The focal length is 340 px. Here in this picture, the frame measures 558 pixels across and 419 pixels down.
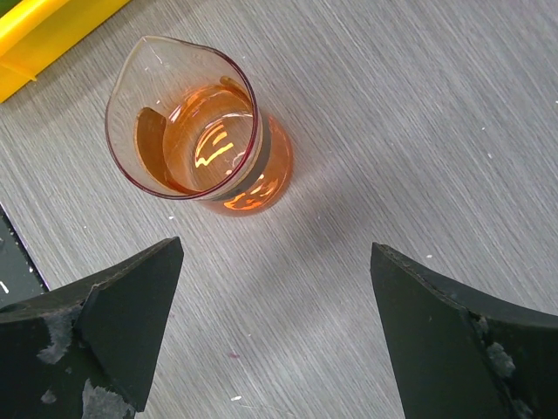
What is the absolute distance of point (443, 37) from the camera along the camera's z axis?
26.8 cm

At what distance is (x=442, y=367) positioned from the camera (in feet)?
0.277

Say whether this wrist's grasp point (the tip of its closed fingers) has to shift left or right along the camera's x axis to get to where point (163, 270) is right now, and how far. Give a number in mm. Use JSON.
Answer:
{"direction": "left", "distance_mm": 42}

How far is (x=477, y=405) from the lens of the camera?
7.4 centimetres

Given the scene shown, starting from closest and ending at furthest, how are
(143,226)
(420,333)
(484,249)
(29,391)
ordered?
1. (29,391)
2. (420,333)
3. (484,249)
4. (143,226)

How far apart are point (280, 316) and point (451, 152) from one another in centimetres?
18.8

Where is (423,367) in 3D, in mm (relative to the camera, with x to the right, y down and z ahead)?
(40, 45, 96)

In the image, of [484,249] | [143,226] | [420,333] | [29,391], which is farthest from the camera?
[143,226]

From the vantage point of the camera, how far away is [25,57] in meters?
0.267

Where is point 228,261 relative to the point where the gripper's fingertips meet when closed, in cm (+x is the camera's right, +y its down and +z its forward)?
(-3.9, 2.5, 13.2)

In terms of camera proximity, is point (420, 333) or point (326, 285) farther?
point (326, 285)

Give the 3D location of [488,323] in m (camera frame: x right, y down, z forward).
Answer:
(0.041, 0.022, 0.066)

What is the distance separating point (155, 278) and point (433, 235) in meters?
0.219

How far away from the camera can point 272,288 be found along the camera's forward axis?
0.911ft

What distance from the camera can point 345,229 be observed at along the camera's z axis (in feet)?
0.895

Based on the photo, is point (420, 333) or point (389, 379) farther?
point (389, 379)

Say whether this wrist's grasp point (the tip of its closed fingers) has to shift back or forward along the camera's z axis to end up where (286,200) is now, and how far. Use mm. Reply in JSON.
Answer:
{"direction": "forward", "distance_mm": 128}

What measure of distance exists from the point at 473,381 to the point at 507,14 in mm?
302

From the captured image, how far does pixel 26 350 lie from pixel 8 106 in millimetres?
332

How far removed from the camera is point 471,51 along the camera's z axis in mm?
266

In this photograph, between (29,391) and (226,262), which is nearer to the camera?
(29,391)

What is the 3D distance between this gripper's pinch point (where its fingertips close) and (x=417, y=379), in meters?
0.073

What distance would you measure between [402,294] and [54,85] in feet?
1.086

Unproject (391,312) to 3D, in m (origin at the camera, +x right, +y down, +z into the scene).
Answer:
(0.040, 0.037, 0.122)

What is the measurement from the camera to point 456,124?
266mm

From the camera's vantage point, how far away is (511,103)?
0.861 ft

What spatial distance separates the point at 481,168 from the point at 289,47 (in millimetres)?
181
